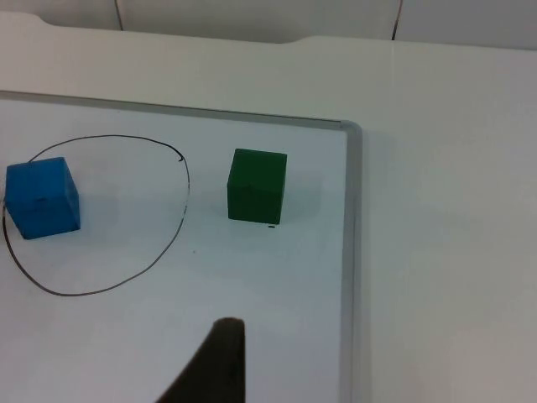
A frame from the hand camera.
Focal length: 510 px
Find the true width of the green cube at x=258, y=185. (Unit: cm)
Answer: 5.0 centimeters
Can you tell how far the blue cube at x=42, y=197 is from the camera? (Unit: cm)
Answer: 43.2 centimeters
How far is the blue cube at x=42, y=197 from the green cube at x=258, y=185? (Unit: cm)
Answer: 18.1 centimeters
